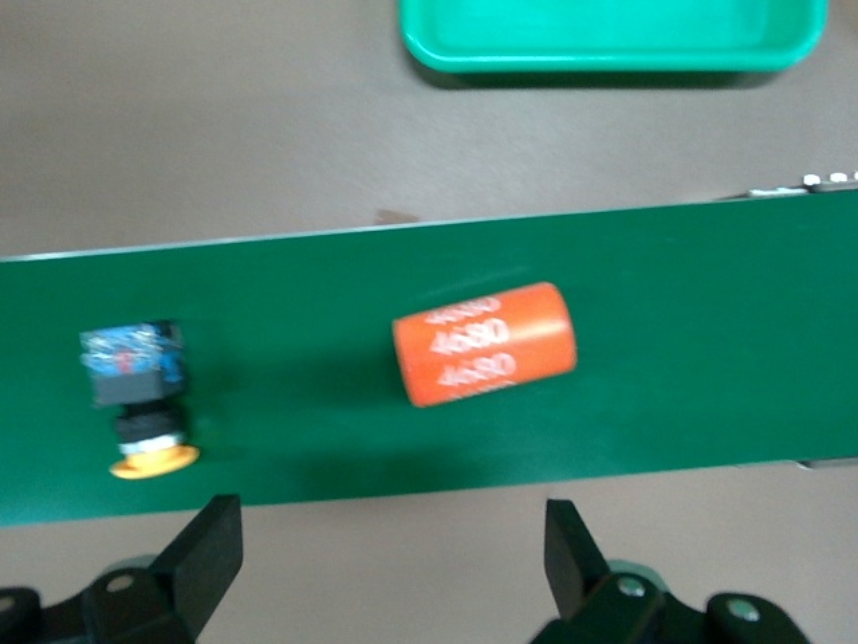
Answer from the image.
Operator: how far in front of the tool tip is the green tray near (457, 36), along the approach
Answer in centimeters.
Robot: 18.8
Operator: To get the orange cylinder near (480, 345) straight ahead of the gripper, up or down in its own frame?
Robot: up
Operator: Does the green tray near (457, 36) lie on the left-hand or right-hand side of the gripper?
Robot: right
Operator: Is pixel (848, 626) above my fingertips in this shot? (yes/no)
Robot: no
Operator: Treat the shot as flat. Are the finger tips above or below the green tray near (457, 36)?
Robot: below
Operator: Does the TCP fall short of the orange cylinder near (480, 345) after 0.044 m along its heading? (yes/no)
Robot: yes
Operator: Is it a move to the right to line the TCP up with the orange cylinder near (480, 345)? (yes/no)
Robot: yes
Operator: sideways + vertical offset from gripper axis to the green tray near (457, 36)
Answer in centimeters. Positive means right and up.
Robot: [2.9, 22.1]
